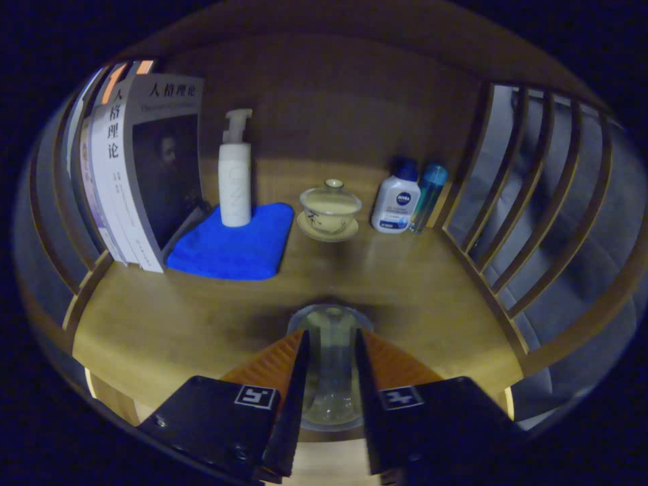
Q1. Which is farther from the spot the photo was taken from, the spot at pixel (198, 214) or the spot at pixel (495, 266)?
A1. The spot at pixel (495, 266)

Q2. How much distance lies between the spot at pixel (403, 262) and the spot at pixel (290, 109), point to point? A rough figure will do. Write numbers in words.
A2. Two hundred seventy-eight millimetres

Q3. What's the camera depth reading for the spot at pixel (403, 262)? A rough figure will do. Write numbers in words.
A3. Two hundred seventy millimetres

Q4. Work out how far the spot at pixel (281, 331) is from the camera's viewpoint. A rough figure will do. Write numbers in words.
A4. One hundred seventy-two millimetres

